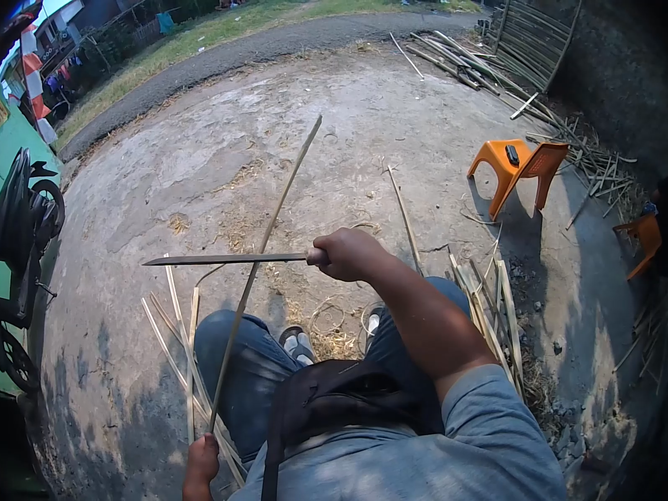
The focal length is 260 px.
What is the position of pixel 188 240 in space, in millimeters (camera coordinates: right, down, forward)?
(-607, -46, 952)

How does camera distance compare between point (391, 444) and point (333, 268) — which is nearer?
point (391, 444)

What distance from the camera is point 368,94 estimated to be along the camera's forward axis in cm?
137.5

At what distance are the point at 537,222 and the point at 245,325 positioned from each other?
1238 mm

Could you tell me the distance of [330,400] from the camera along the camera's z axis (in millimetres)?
285

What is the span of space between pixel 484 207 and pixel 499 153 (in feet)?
0.825

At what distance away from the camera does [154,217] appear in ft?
3.273

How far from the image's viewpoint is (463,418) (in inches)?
9.23

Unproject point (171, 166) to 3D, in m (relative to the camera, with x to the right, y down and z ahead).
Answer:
(-0.905, -0.476, 1.170)

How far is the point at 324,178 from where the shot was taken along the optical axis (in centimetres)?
107.5

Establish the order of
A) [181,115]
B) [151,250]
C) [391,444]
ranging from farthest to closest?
1. [181,115]
2. [151,250]
3. [391,444]

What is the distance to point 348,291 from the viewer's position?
858 mm

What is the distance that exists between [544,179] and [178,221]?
164.1 cm

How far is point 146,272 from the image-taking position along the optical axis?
2.846ft

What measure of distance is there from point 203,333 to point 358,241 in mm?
338

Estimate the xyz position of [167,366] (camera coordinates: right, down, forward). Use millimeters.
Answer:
(-598, 414, 710)

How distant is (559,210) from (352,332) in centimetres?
121.9

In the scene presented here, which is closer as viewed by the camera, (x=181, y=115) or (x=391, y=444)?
(x=391, y=444)

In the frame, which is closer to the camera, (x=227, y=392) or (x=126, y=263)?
(x=227, y=392)

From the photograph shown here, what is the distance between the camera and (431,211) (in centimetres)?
97.2

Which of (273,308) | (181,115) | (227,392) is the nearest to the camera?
(227,392)

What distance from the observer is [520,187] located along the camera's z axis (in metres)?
1.007

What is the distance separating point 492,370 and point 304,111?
57.55 inches
